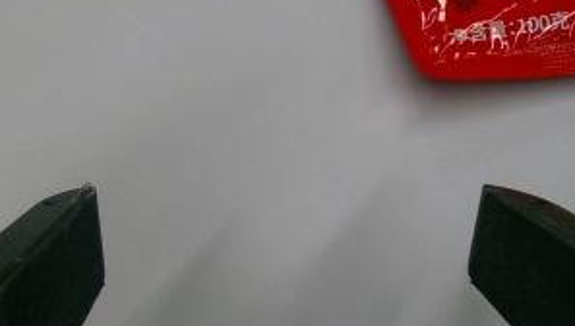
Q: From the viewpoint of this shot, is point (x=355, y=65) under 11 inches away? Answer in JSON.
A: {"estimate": true}
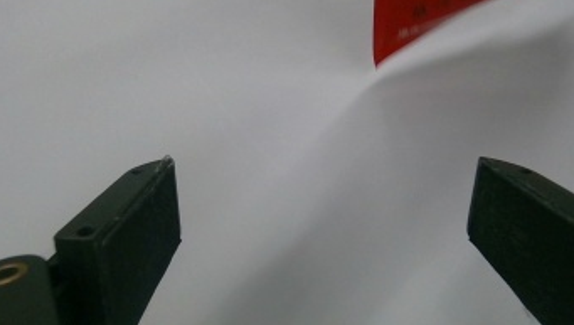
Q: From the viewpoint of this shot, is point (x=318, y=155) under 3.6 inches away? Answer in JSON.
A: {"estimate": false}
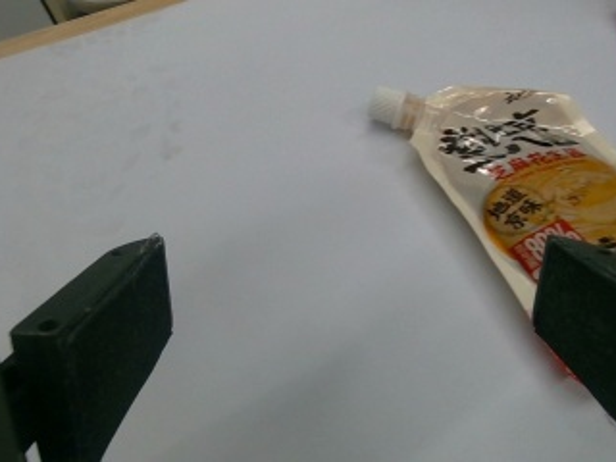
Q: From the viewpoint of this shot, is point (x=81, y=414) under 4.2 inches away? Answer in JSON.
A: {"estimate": true}
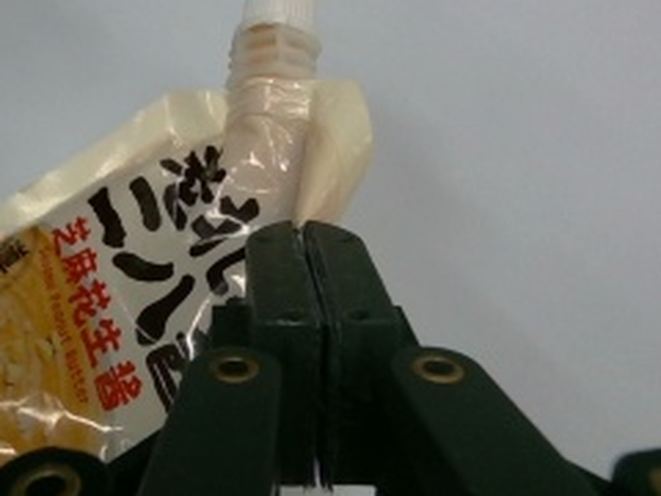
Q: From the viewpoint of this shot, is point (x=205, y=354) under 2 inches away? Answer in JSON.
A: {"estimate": false}
